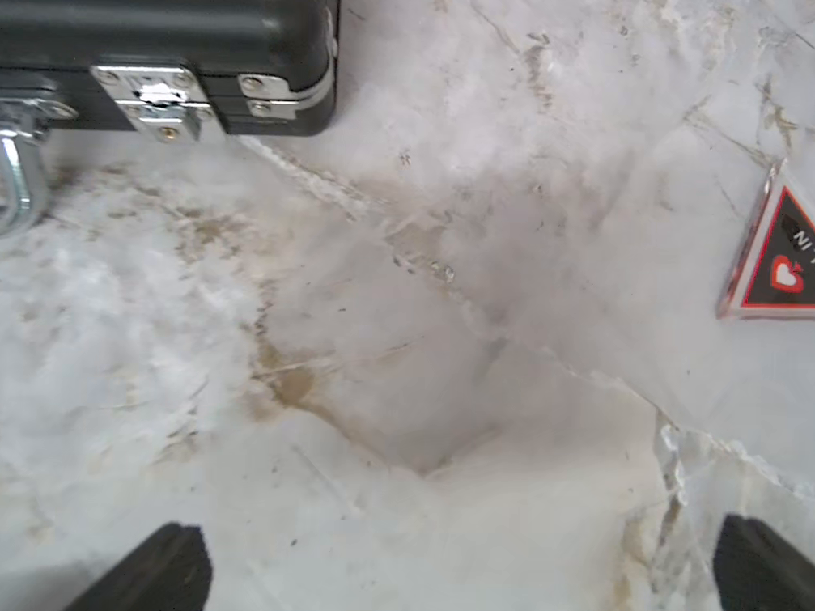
(1) Robot, how far forward along the tool axis is the black triangle at (802, 276) from your fingertips? (in mm) Roughly is fine.
Solution: 123 mm
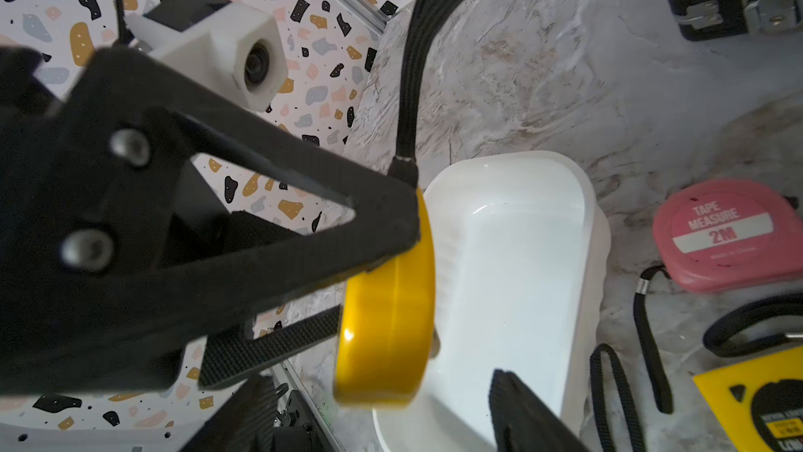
(2) Robot, how far forward along the tool axis is the strap at (599, 401) from your fingertips? (in mm) Roughly is fine.
Solution: 69 mm
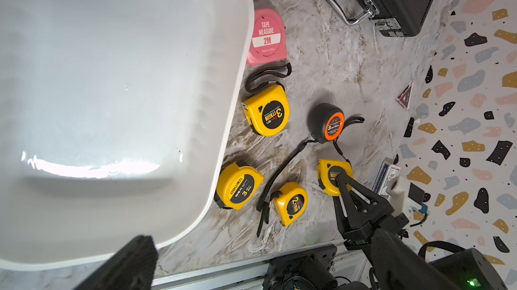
(3) Robot, how far forward along the tool axis is the pink tape measure from your fingertips? (in mm) Roughly is fine.
Solution: 214 mm
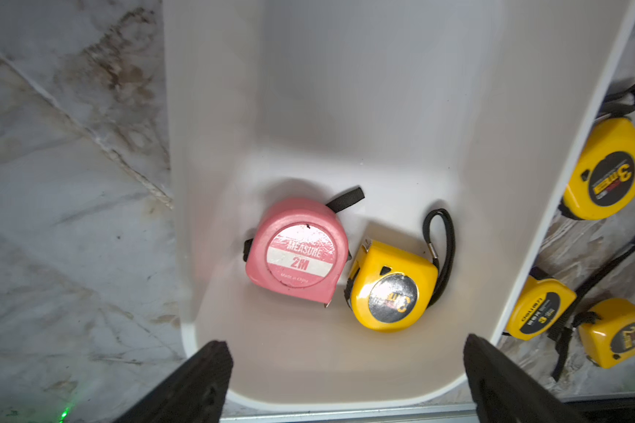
(4) Robot, how far forward along the tool axis is the pink tape measure from your fingertips? (in mm) Roughly is fine.
Solution: 60 mm
